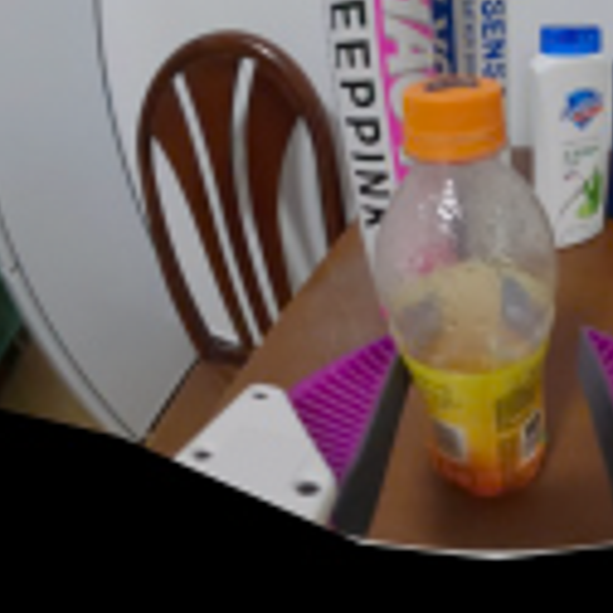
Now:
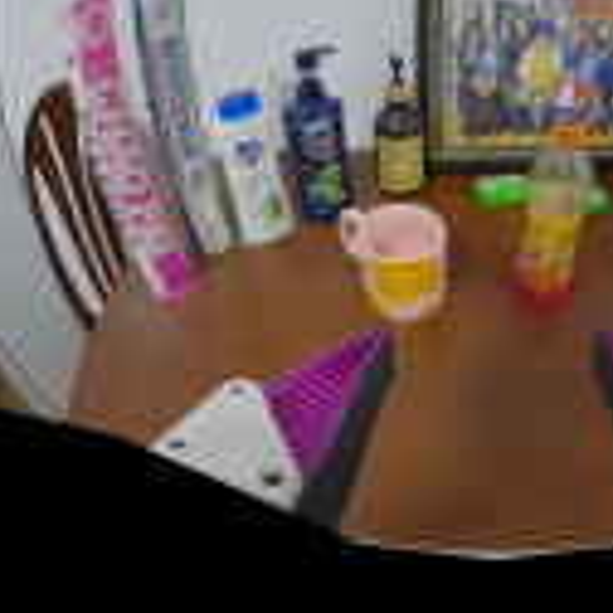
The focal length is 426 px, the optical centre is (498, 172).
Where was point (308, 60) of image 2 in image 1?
out of view
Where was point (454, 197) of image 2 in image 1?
out of view
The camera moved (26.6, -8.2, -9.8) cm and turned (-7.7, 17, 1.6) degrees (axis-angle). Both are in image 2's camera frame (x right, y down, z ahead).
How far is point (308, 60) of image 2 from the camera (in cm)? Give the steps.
Same point in image 1: out of view, so can't triangulate
Estimated depth ≈ 46.2 cm
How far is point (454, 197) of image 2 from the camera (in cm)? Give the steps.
Same point in image 1: out of view, so can't triangulate
Estimated depth ≈ 65.6 cm
